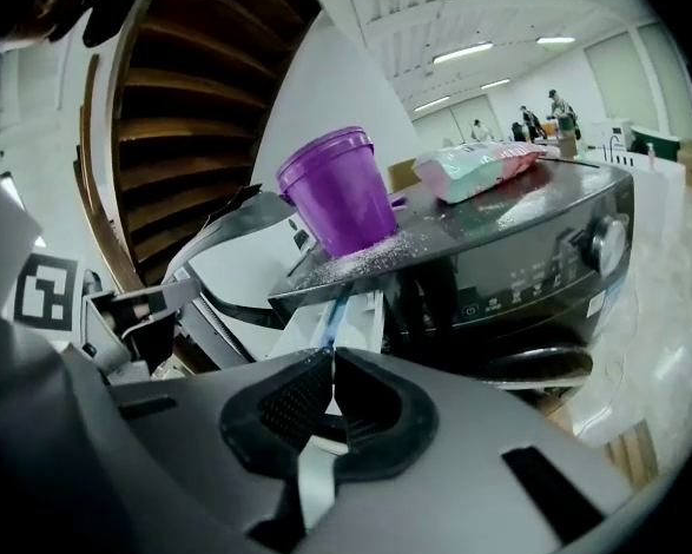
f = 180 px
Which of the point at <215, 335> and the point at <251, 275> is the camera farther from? point at <215, 335>
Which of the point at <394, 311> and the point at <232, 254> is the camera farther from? point at <232, 254>
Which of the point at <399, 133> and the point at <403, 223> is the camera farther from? point at <399, 133>
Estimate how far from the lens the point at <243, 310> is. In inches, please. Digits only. 20.3
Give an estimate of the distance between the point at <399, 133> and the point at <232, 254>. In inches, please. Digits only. 60.7
